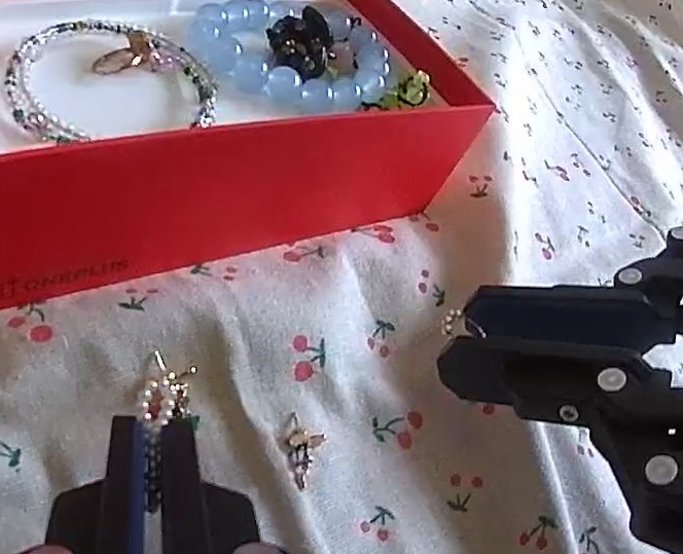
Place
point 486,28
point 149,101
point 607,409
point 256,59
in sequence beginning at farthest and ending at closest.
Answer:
1. point 486,28
2. point 256,59
3. point 149,101
4. point 607,409

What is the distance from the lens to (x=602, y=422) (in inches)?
4.99

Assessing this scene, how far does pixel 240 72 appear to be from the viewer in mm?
194

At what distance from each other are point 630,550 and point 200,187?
19.7 cm

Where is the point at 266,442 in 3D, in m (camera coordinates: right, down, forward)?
(-0.019, 0.046, 0.171)

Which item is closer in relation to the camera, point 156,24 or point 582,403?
point 582,403

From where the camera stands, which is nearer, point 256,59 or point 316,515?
point 316,515

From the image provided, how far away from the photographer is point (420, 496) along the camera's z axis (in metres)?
0.185

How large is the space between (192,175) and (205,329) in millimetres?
45

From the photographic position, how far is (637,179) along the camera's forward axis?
0.367 meters

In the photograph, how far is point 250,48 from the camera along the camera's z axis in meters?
0.213

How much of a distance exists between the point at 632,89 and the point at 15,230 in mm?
455

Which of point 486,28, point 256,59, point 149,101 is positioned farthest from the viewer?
point 486,28

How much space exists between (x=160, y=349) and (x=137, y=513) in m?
0.084

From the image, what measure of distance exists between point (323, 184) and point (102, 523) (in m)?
0.132

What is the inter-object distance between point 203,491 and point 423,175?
0.527 ft

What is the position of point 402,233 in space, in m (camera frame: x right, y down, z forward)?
(0.024, -0.016, 0.241)

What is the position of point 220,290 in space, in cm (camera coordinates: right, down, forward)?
(-3.5, 0.4, 18.3)

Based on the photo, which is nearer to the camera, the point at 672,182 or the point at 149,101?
the point at 149,101

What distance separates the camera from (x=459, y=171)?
0.876ft

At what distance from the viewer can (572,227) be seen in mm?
303

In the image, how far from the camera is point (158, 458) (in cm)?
10.5

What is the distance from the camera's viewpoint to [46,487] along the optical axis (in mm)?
135
